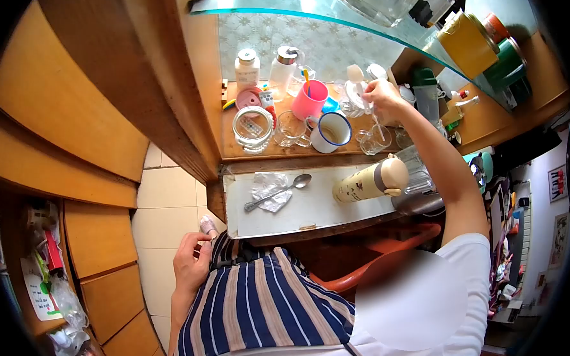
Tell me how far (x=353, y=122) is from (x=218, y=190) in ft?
1.383

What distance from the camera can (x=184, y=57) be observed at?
0.126 m

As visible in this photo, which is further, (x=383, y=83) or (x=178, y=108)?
(x=383, y=83)

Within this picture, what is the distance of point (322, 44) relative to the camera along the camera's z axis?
0.392m

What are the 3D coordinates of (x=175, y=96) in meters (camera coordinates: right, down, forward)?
(-0.093, -0.068, 0.138)

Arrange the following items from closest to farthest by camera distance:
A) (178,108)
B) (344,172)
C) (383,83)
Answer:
(178,108), (383,83), (344,172)

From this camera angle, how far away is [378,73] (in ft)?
1.484

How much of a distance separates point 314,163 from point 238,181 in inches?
7.76

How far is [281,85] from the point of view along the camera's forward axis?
45.3cm

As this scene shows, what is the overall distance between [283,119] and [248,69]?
0.516 ft

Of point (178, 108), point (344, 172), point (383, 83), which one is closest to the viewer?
point (178, 108)

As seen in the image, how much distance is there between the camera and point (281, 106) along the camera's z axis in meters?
0.502

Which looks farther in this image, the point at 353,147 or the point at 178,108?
the point at 353,147

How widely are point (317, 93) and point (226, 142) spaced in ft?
0.836

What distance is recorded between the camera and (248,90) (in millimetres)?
466

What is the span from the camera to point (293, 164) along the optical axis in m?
0.497

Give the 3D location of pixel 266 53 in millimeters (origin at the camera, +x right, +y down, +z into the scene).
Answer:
(-44, -304, 409)

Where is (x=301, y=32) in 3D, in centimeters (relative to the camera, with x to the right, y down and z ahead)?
(4.0, -32.4, 35.3)

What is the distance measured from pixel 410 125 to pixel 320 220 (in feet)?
1.016

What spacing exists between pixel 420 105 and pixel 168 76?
25.30 inches

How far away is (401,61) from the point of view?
406 millimetres

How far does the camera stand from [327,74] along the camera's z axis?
531 mm
